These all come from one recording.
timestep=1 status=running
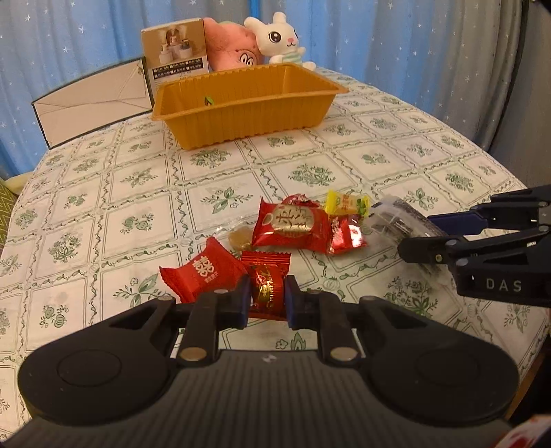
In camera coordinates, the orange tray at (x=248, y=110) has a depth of 0.316 metres.
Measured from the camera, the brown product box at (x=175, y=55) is 0.439 metres away.
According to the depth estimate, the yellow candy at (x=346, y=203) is 0.246 metres from the camera.
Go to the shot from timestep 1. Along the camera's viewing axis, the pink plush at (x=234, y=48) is 0.487 metres out.
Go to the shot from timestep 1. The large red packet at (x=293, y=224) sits 0.207 metres from the camera.
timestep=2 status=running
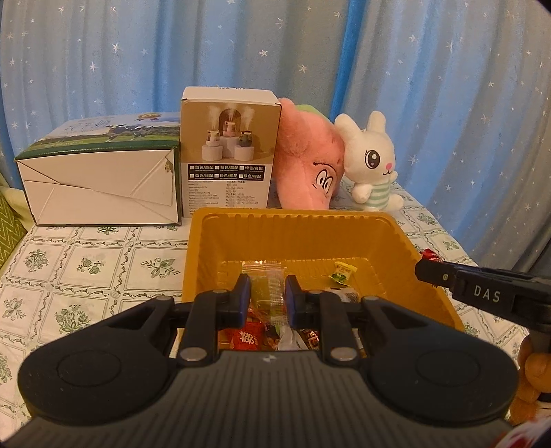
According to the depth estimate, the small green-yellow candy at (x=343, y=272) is 0.320 metres from the camera.
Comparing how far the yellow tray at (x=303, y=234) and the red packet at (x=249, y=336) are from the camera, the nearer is the red packet.
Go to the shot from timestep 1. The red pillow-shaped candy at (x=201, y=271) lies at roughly 0.176 metres from the camera.
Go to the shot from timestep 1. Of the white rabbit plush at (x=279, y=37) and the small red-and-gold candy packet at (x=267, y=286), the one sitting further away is the white rabbit plush.
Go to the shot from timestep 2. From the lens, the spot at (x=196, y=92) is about 0.317 metres away.
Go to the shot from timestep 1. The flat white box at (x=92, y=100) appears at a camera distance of 0.404 metres.
